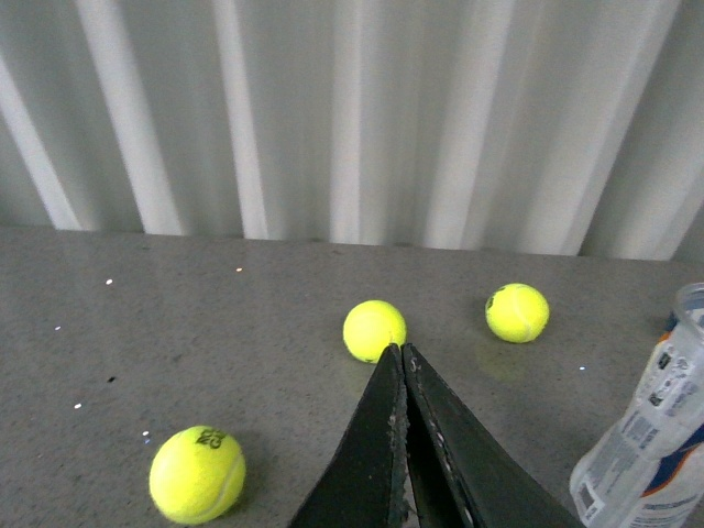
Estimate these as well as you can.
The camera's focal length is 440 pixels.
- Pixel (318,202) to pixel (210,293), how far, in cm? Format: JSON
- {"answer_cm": 21.1}
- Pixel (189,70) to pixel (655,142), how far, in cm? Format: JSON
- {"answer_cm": 64.1}
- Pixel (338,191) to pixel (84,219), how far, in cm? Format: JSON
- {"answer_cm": 39.8}
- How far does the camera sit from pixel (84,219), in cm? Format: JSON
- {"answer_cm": 67.4}
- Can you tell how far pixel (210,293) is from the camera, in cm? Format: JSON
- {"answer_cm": 57.3}
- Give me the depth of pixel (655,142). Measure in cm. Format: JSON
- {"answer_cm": 60.9}
